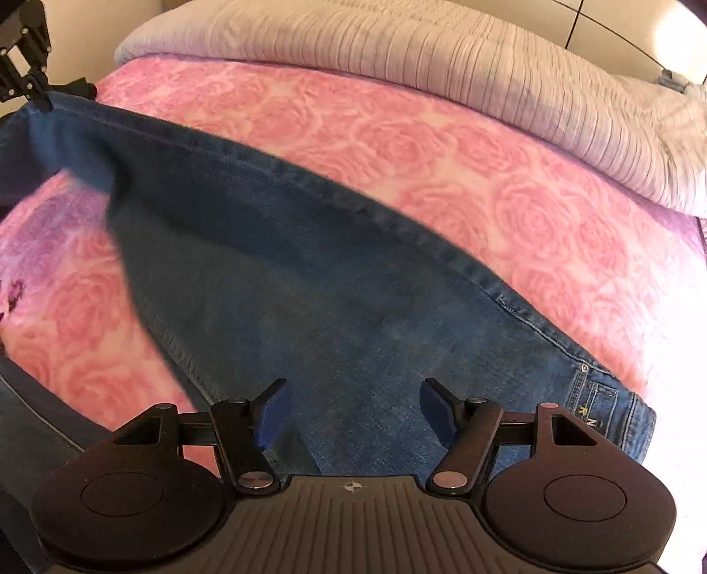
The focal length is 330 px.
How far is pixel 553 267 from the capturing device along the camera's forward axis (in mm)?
344

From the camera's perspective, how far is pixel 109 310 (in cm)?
28.8

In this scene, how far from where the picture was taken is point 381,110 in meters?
0.463

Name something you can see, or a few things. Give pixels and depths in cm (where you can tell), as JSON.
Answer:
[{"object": "jeans", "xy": [336, 283]}, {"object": "pink bed", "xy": [442, 146], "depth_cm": 42.9}]

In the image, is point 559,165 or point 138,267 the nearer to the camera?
point 138,267

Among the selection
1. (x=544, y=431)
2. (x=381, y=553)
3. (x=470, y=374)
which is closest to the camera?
(x=381, y=553)

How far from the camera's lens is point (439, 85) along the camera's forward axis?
437 millimetres

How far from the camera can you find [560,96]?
1.213 feet

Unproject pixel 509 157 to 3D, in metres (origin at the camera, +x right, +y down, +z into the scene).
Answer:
(0.252, -0.234, 0.429)

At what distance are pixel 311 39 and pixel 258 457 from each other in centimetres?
65.0

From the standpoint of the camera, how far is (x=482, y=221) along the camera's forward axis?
1.211ft

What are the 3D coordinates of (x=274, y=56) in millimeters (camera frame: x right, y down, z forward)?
(-140, -490, 491)

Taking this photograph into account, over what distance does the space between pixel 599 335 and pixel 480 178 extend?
10.24 inches

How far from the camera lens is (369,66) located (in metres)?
0.452

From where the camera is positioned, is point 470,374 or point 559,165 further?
point 559,165

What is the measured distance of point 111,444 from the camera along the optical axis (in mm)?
60

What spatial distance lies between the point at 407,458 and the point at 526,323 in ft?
0.588

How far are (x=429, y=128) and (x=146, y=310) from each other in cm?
46.0
